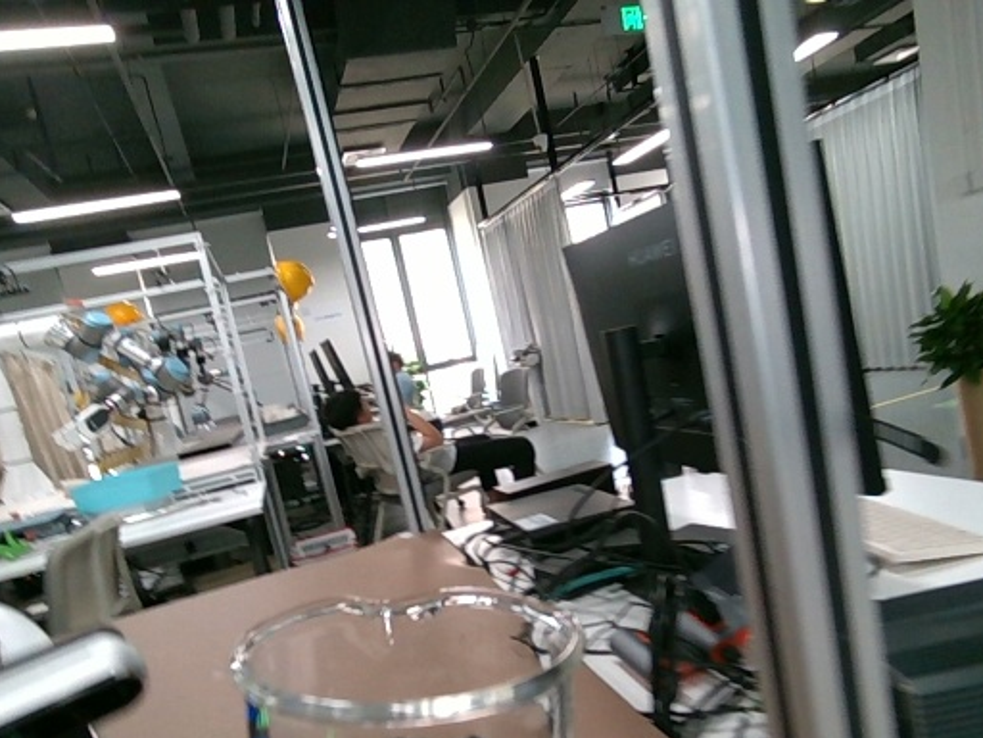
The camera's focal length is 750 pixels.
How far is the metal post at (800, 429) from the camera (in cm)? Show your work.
Real size ≈ 5.2 cm
Edges: (716, 443), (851, 421)
Apparent size = √((851 - 716)² + (443 - 421)²) = 137 px
Depth = focal length × real size / apparent size = 750 × 5.2 / 137 = 28.5 cm
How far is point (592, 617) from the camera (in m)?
0.880
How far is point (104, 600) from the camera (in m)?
1.782
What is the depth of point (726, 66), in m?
0.262
